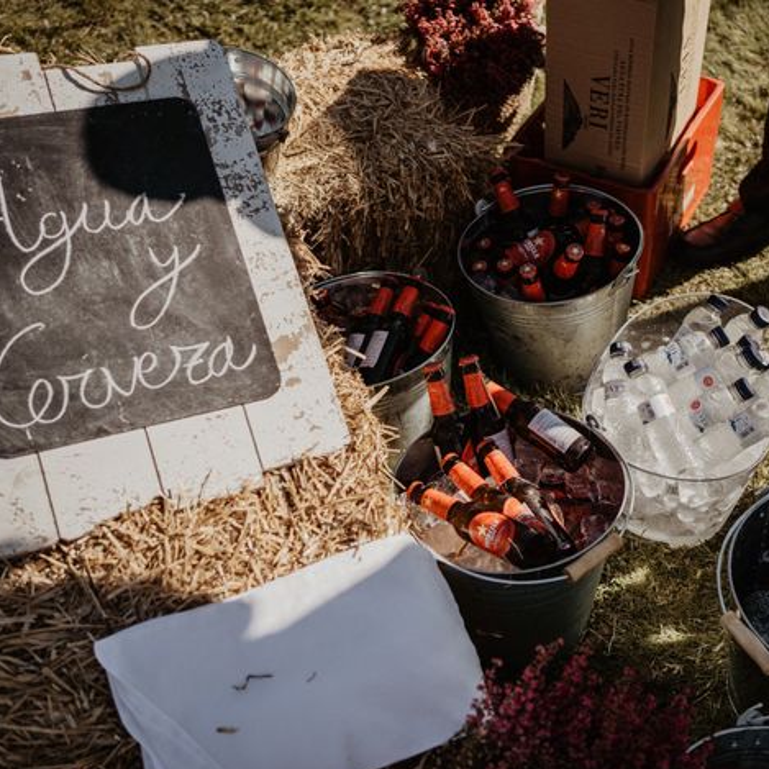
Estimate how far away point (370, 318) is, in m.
2.840
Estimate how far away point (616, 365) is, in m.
2.785
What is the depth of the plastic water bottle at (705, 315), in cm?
315.6
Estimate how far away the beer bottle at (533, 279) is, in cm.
296.1
